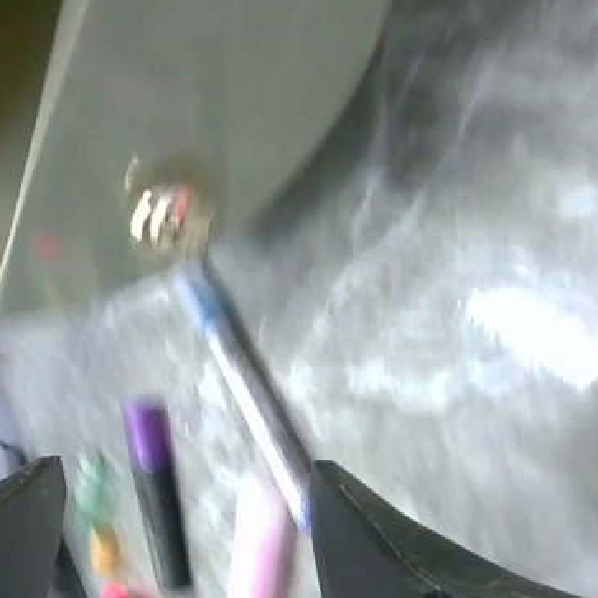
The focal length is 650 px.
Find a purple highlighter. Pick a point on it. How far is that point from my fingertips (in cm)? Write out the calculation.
Where the fingertips would meet: at (183, 471), depth: about 14.9 cm
Purple highlighter: at (145, 417), depth: about 34.3 cm
Ahead = object depth - fingertip depth = 34.3 - 14.9 = 19.4 cm
Right of the fingertips: about -2.7 cm
Down from the fingertips: about -0.4 cm
Total distance = sqrt(ahead^2 + right^2 + down^2) = sqrt(19.4^2 + (-2.7)^2 + (-0.4)^2) = 19.6 cm
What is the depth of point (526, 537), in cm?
15.3
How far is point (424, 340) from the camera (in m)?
0.17
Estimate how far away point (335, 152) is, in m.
0.20
